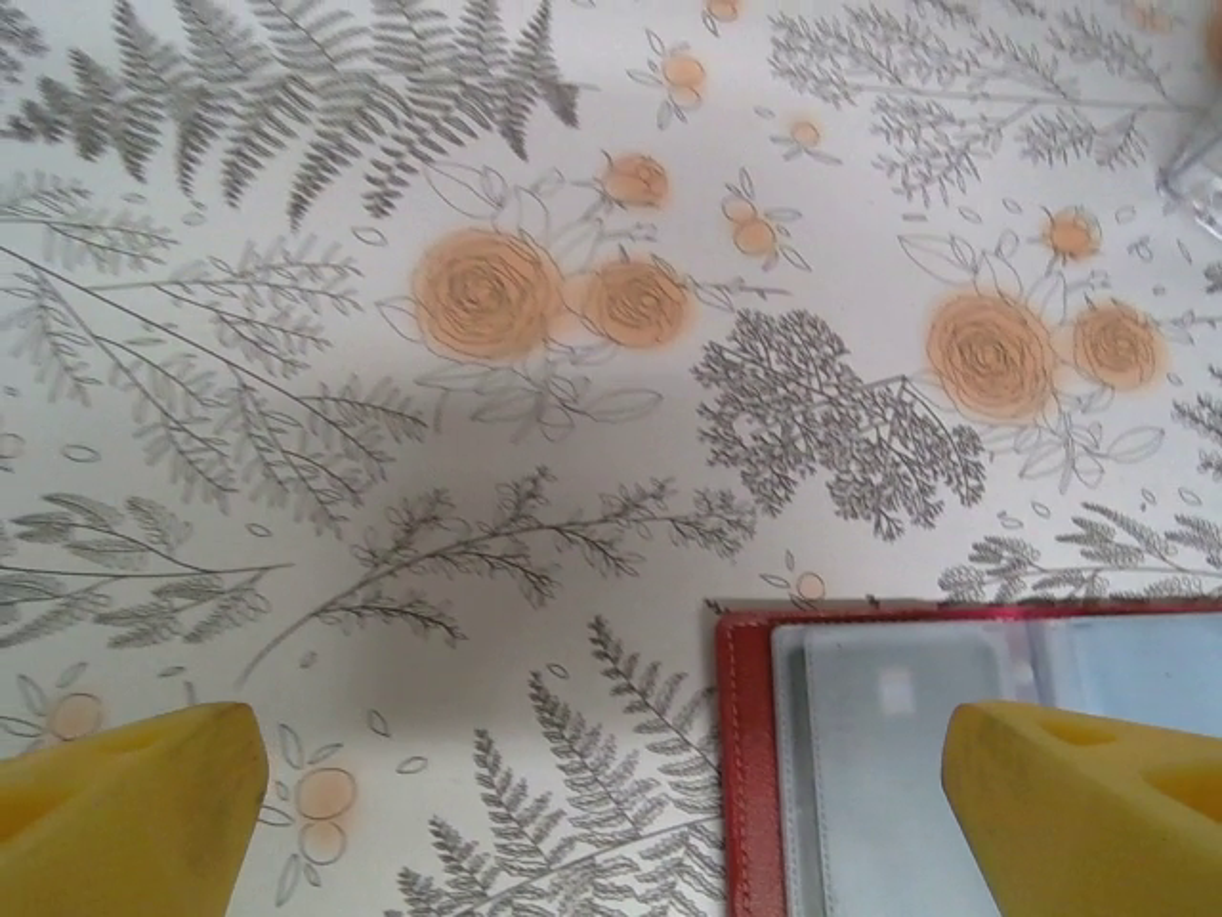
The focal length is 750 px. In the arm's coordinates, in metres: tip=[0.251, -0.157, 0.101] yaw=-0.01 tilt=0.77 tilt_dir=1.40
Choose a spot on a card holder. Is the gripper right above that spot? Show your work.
Card holder: pixel (747, 765)
Where the gripper would land: (574, 714)
Offset right in the image ≈ 0.041 m
Offset up in the image ≈ -0.013 m
Image right, in the arm's axes = (cos(yaw), sin(yaw)) = (cos(-0.01), sin(-0.01)) = (1.000, -0.010)
Image up, in the arm's axes = (-sin(yaw), cos(yaw)) = (0.010, 1.000)
Move = offset right × image right + offset up × image up = 0.041 × (1.000, -0.010) + (-0.013) × (0.010, 1.000) = (0.041, -0.013) m
Goal = tip + move = (0.251, -0.157) + (0.041, -0.013) = (0.292, -0.170) m
Length of the move = √(0.041² + (-0.013)²) = 0.043 m
Lined up (within 0.02 m)? 0.043 ≥ 0.02, so no
